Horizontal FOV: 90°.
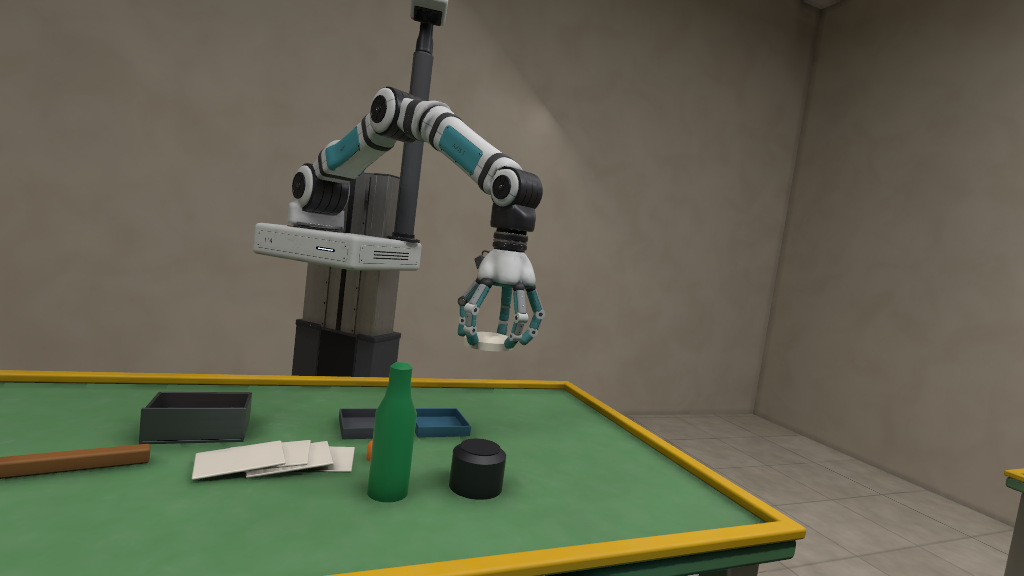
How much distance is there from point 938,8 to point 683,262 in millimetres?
2356

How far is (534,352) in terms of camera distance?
369.8 centimetres

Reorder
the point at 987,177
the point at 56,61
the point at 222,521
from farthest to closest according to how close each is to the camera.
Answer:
the point at 987,177
the point at 56,61
the point at 222,521

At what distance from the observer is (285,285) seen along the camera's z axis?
119.44 inches

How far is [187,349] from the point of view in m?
2.89

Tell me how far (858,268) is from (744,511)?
378.4 cm

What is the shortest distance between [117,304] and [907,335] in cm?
485.3

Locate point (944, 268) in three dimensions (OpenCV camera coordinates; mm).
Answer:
(2792, -126, 3309)

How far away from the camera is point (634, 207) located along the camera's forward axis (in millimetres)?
3859

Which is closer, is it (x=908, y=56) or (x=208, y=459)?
(x=208, y=459)

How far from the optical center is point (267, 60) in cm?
285.8

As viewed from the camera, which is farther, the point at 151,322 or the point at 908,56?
the point at 908,56

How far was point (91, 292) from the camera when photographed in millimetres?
2692

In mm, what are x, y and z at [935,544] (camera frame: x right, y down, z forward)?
(2123, 1286, 2570)

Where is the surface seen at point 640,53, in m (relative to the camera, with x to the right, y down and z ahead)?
(0.932, -1.701, 3.718)

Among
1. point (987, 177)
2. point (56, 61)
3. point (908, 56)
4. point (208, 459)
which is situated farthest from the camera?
point (908, 56)

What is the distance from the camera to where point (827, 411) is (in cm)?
394.6

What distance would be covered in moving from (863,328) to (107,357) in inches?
190.87

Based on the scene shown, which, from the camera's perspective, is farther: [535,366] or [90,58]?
[535,366]

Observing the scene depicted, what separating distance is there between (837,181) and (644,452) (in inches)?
156.91

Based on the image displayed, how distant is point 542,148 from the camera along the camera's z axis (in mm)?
3528

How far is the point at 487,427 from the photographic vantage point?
1.02m

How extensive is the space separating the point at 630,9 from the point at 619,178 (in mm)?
1182
